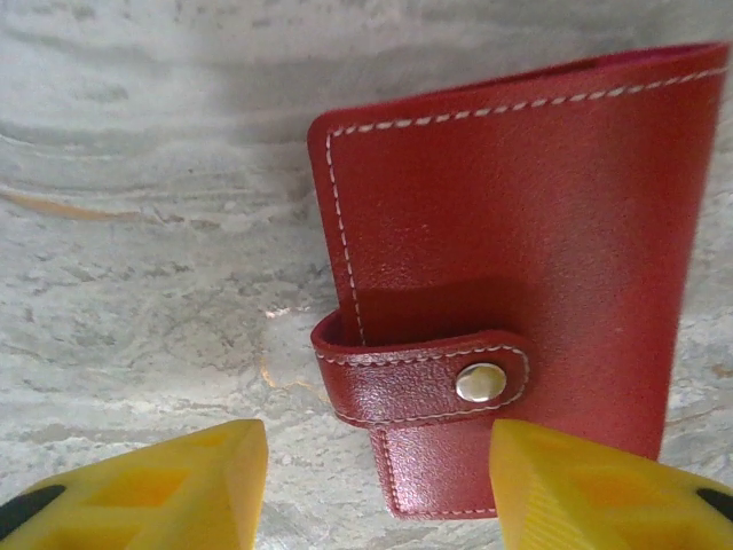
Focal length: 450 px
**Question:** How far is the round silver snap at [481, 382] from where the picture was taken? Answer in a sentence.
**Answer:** The camera is separated from the round silver snap at [481, 382] by 8.7 cm.

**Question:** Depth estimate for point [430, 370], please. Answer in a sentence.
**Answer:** The distance between the lens and point [430, 370] is 8.6 cm.

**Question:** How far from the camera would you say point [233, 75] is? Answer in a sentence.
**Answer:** The camera sees point [233, 75] at a depth of 8.0 cm.

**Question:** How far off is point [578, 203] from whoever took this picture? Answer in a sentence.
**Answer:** From where the picture was taken, point [578, 203] is about 7.6 cm away.

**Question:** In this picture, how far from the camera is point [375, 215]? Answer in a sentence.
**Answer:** The distance from the camera to point [375, 215] is 7.8 cm.

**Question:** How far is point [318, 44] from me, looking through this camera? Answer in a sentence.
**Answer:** The range from the camera to point [318, 44] is 8.0 cm.

